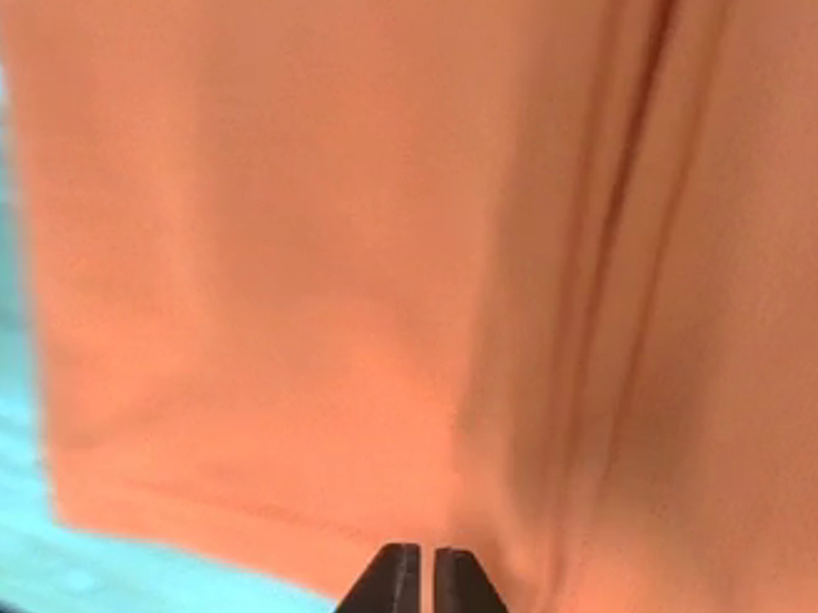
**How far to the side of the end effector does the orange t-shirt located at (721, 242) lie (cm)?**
4.2 centimeters right

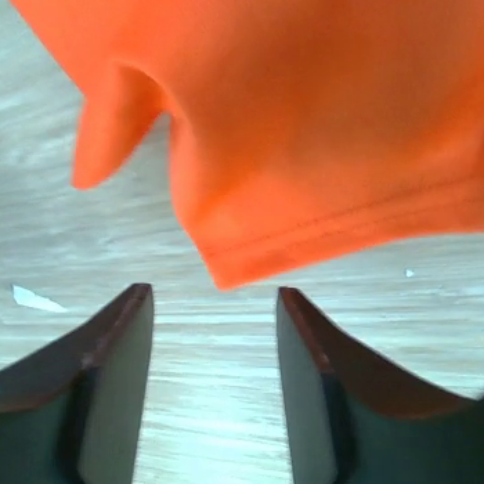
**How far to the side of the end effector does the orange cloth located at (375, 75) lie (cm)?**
3.9 centimeters right

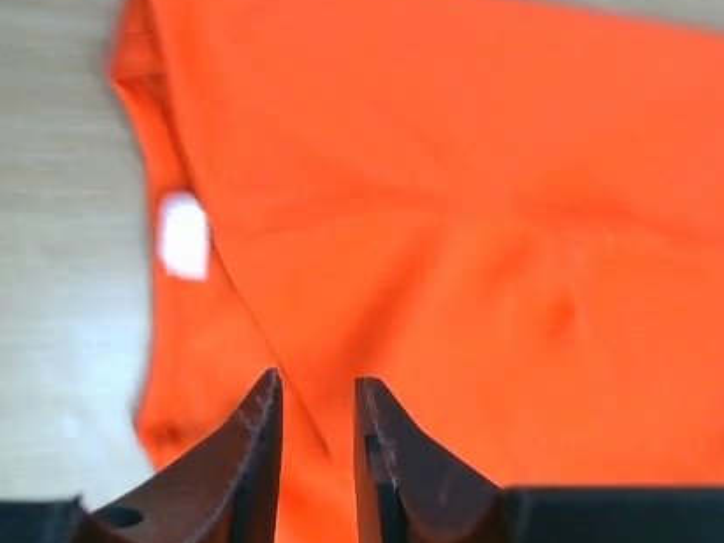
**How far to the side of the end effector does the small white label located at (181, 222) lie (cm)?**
5.3 centimeters left

